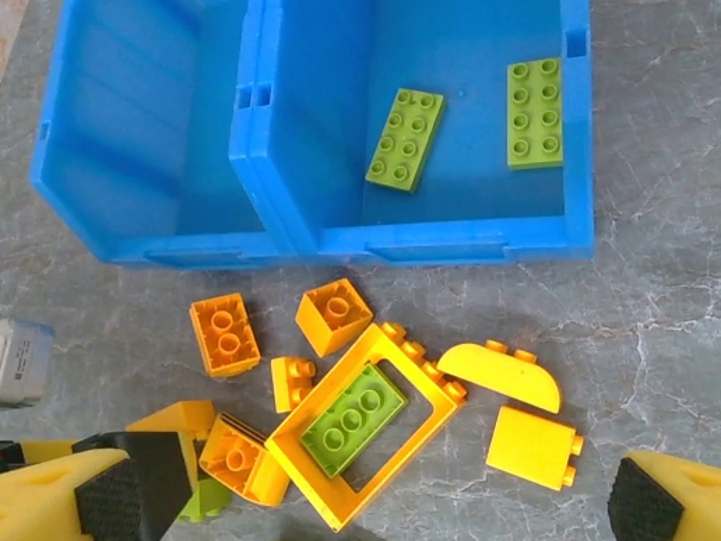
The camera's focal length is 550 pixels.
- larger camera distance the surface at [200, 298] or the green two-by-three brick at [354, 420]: The surface at [200, 298].
